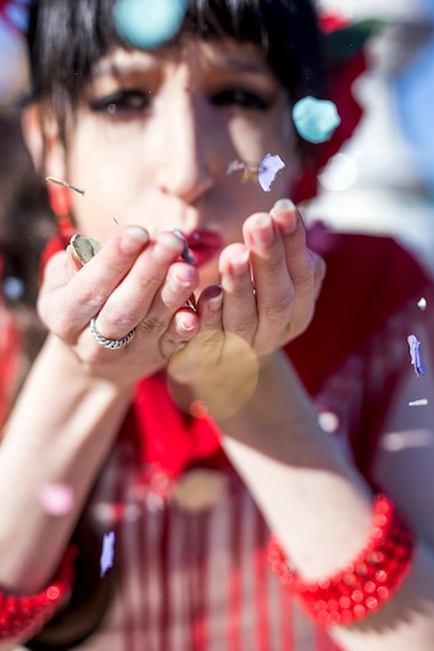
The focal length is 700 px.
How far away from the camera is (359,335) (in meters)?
0.64

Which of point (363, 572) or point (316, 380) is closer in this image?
point (363, 572)

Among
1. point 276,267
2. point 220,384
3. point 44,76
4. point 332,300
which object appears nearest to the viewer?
point 276,267

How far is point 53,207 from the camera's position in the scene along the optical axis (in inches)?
25.8

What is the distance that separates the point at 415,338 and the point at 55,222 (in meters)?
0.35

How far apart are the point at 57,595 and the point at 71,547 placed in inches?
1.8

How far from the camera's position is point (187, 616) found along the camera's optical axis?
2.13 ft

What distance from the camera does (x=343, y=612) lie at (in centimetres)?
47

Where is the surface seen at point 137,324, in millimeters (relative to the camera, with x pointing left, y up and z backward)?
(41, 0, -361)

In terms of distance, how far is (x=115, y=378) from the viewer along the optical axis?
45cm

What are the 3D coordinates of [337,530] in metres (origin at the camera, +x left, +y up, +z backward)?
(-0.08, -0.14, -0.47)

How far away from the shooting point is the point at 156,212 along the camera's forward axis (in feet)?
1.41

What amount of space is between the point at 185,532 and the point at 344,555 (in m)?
0.22

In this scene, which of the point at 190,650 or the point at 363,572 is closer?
the point at 363,572

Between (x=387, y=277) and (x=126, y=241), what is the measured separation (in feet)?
1.31

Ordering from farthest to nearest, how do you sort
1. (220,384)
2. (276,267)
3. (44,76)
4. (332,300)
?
(332,300), (44,76), (220,384), (276,267)

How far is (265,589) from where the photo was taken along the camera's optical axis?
25.9 inches

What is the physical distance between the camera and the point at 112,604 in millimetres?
627

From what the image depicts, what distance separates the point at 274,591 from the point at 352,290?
0.29 metres

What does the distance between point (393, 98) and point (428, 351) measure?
3.99ft

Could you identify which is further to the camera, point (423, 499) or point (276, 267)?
point (423, 499)

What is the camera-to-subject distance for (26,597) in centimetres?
47

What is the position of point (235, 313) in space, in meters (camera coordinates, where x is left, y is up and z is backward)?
(-0.01, 0.01, -0.36)
